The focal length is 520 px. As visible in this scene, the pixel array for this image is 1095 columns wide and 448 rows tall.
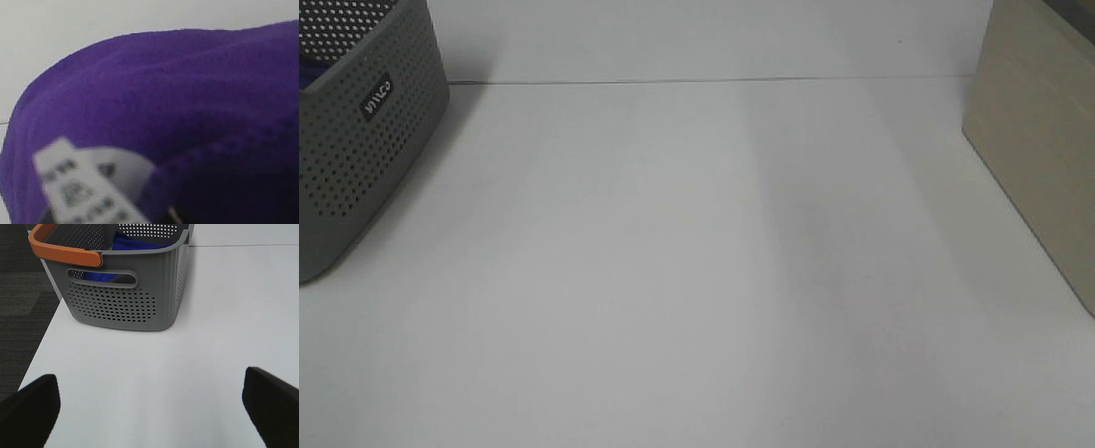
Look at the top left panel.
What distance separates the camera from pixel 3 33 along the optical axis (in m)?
0.607

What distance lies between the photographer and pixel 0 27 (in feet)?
2.001

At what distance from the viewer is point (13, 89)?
1.890ft

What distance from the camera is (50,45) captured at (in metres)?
0.602

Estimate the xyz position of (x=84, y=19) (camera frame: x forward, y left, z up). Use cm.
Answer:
(61.8, 7.8, 11.2)

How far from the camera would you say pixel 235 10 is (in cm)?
62.8

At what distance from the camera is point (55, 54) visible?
1.957ft

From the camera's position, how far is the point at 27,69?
0.588 metres

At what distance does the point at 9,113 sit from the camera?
1.853 feet

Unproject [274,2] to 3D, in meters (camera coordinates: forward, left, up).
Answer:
(0.634, -0.149, 0.132)

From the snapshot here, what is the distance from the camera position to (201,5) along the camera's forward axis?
24.79 inches
